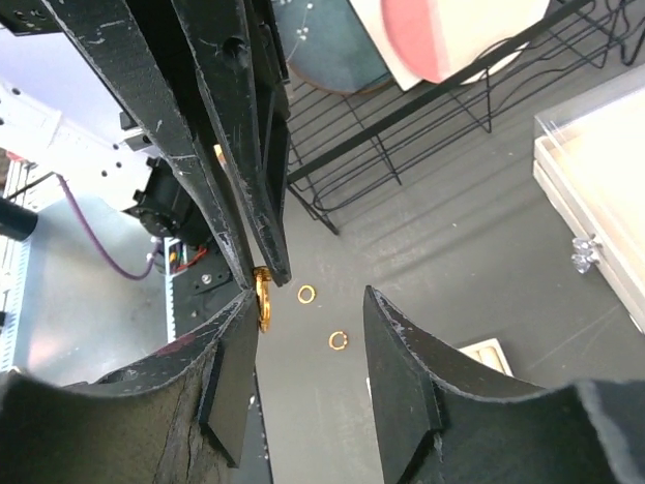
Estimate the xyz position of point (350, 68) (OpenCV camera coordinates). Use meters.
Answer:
(0.040, -0.246, 0.575)

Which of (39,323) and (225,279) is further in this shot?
(39,323)

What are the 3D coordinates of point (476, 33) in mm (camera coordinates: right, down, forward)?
(192, -260, 501)

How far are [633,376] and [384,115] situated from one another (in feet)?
1.328

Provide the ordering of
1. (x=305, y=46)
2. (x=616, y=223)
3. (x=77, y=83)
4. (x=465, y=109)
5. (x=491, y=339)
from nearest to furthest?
(x=616, y=223) → (x=491, y=339) → (x=465, y=109) → (x=305, y=46) → (x=77, y=83)

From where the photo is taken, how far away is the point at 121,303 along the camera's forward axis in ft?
2.100

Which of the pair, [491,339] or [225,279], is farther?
[225,279]

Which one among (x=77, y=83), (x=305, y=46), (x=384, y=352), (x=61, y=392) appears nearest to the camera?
(x=61, y=392)

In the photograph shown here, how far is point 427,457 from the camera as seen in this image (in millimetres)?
68

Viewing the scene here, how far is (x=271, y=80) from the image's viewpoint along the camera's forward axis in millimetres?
162

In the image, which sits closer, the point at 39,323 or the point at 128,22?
the point at 128,22

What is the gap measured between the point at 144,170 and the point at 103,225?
0.327 meters

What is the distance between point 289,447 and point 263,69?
0.413m

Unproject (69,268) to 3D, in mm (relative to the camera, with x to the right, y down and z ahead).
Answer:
(-461, 48, 733)

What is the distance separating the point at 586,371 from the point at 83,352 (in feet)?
2.218

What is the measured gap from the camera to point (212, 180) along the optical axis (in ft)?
0.448

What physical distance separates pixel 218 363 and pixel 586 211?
370 millimetres

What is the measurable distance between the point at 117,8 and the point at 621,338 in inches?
17.13

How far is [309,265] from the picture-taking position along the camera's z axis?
0.526 metres

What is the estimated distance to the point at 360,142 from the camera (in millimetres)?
386

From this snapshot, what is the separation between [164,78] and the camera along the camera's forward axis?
125mm

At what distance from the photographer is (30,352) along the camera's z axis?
0.687 m

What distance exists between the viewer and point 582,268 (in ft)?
1.227
